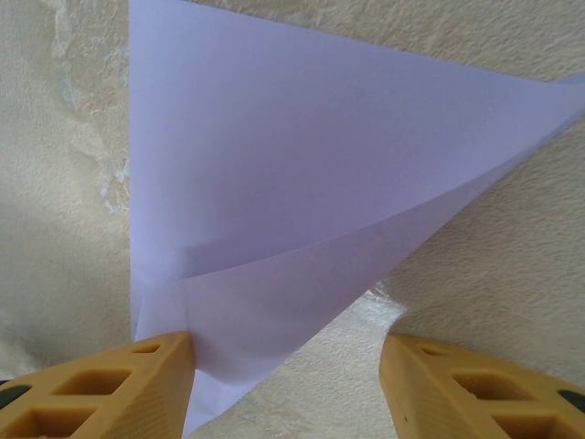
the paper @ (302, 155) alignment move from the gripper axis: 2 millimetres to the right, 49 millimetres up
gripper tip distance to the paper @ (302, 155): 49 millimetres
